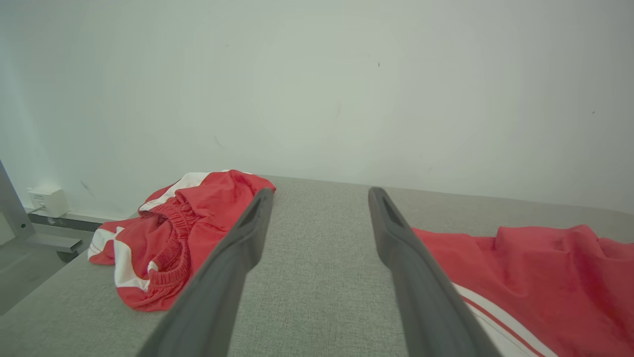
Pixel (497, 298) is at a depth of 8.4 in.
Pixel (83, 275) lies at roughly 10.0 in from the camera.
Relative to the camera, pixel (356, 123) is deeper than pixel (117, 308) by 15.2 in.
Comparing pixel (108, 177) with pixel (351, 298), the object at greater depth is pixel (108, 177).
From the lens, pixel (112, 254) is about 10.5 in away.
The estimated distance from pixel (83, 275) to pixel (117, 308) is 3.2 in.
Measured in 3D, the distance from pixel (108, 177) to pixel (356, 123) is 29.2 in.
